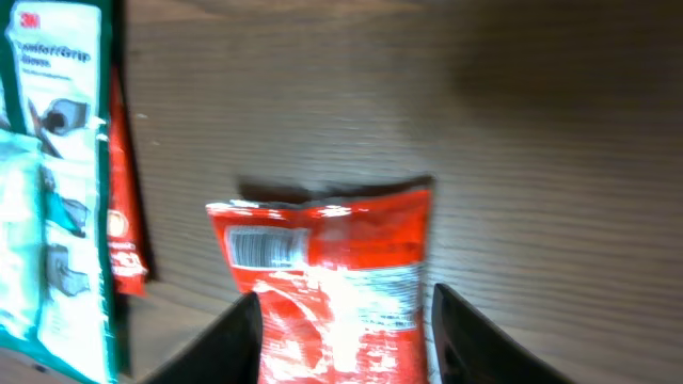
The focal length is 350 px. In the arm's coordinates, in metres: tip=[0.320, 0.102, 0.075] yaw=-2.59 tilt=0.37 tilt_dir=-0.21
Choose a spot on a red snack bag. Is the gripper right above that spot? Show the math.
Red snack bag: at (328, 257)
Where the gripper would land: (376, 247)
Gap right in the image ≈ -0.021 m
Gap up in the image ≈ -0.006 m
Image right, in the arm's axes = (cos(yaw), sin(yaw)) = (cos(-2.59), sin(-2.59)) = (-0.852, -0.524)
Image up, in the arm's axes = (-sin(yaw), cos(yaw)) = (0.524, -0.852)
Move = gap right × image right + gap up × image up = -0.021 × (-0.852, -0.524) + (-0.006) × (0.524, -0.852) = (0.015, 0.016) m
Target = tip + move = (0.320, 0.102) + (0.015, 0.016) = (0.335, 0.118) m
Distance to move = √(0.015² + 0.016²) = 0.022 m
Lined up (within 0.02 m)? 0.022 ≥ 0.02, so no
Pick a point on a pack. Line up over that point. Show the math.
Pack: at (56, 43)
Where the gripper would land: (376, 247)
Gap right in the image ≈ -0.184 m
Gap up in the image ≈ 0.097 m
Image right, in the arm's axes = (cos(yaw), sin(yaw)) = (cos(-2.59), sin(-2.59)) = (-0.852, -0.524)
Image up, in the arm's axes = (-sin(yaw), cos(yaw)) = (0.524, -0.852)
Move = gap right × image right + gap up × image up = -0.184 × (-0.852, -0.524) + 0.097 × (0.524, -0.852) = (0.208, 0.014) m
Target = tip + move = (0.320, 0.102) + (0.208, 0.014) = (0.528, 0.116) m
Distance to move = √(0.208² + 0.014²) = 0.208 m
Lined up before moving (within 0.02 m)? 0.208 ≥ 0.02, so no
